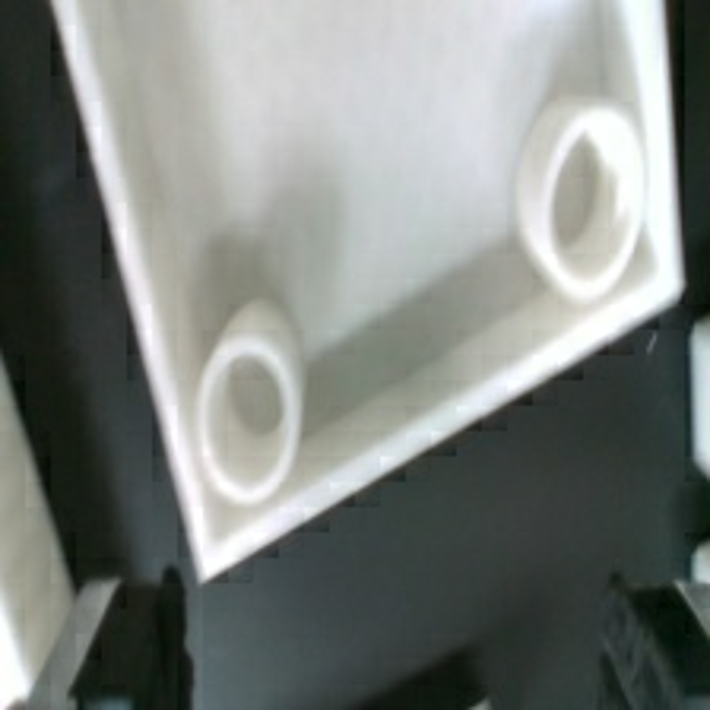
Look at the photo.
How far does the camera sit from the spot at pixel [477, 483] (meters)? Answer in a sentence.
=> The camera is separated from the spot at pixel [477, 483] by 0.205 meters.
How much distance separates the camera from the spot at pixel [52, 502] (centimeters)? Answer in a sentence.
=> The spot at pixel [52, 502] has a depth from the camera of 19.5 centimeters.
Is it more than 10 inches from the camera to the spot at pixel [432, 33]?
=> no
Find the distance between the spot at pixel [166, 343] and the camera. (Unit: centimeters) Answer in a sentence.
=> The distance from the camera to the spot at pixel [166, 343] is 17.3 centimeters.
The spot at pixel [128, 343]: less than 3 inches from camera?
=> no
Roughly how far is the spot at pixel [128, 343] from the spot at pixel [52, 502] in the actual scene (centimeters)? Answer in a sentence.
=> The spot at pixel [128, 343] and the spot at pixel [52, 502] sit about 4.9 centimeters from each other.
